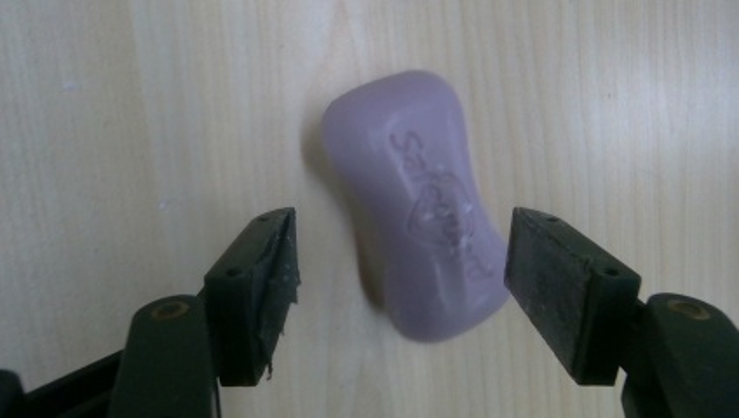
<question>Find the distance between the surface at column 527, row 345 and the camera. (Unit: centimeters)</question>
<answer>The camera is 18.2 centimeters from the surface at column 527, row 345.</answer>
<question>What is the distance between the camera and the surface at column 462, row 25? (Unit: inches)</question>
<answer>About 6.1 inches.</answer>
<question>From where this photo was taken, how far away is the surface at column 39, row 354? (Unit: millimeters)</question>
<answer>That's 119 millimeters.</answer>
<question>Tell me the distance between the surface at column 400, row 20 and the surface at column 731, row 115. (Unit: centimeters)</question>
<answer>About 20.6 centimeters.</answer>
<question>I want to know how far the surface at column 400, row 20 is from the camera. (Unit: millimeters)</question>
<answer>Somewhere near 146 millimeters.</answer>
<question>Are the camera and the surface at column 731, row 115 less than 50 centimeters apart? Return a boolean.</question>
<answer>True</answer>
